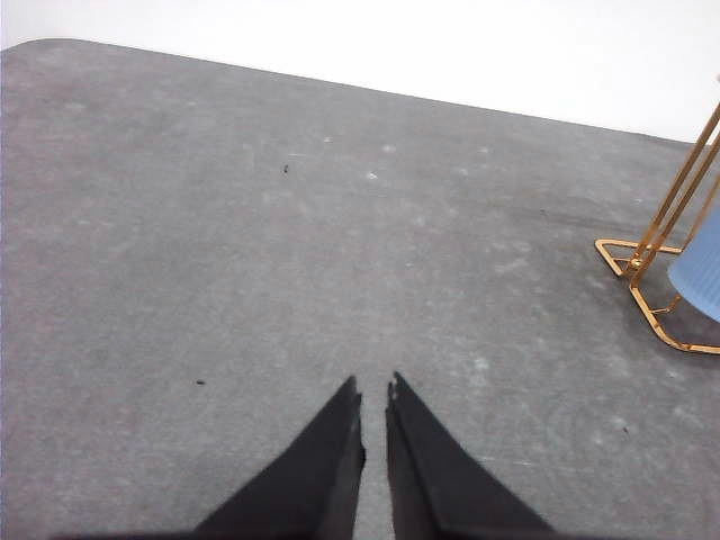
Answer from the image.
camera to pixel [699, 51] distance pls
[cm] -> Roughly 66.9 cm
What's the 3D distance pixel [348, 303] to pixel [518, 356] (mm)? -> Roughly 108 mm
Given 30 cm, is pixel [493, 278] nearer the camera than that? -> Nope
